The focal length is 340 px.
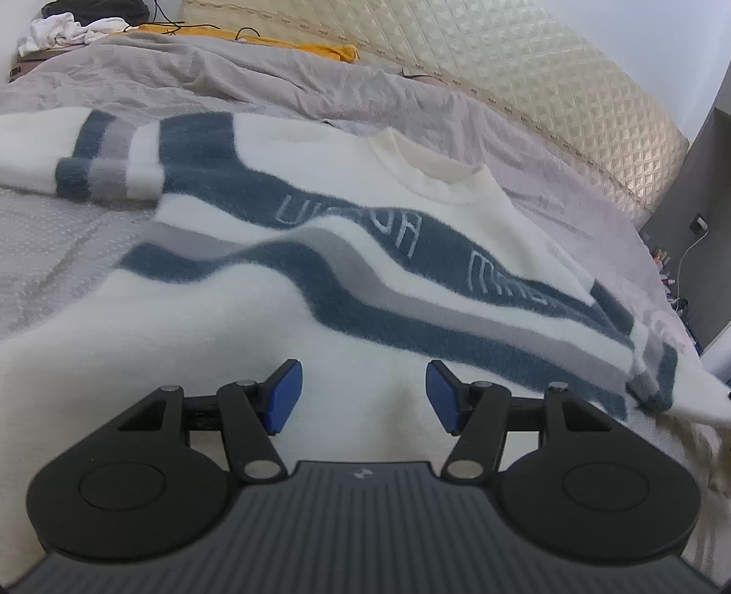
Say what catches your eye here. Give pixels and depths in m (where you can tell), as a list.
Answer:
- grey bed cover [52,246]
- cream quilted headboard [526,76]: 0.751 m
- fluffy white sweater [319,315]

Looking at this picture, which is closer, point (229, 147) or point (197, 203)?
point (197, 203)

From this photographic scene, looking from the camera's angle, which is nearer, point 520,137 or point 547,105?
point 520,137

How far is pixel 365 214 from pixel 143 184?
7.18 inches

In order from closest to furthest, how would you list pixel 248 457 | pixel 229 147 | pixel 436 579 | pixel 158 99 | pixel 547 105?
pixel 436 579, pixel 248 457, pixel 229 147, pixel 158 99, pixel 547 105

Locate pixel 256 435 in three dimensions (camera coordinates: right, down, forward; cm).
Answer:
(-2.5, 3.2, 7.2)

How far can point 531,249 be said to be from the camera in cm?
34.7

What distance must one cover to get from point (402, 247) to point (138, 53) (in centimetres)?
61.5

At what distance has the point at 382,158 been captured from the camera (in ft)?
1.389

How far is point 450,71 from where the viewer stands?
77.2 centimetres

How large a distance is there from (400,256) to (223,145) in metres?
0.213

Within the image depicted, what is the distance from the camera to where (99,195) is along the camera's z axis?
206 millimetres

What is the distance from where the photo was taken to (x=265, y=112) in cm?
45.1

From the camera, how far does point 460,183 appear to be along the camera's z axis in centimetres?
43.9

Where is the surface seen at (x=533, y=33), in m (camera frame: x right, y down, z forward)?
(0.481, -0.743, 0.672)

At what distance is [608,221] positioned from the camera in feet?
2.217

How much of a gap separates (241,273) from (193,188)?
0.397 ft

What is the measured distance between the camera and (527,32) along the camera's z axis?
67.3 centimetres
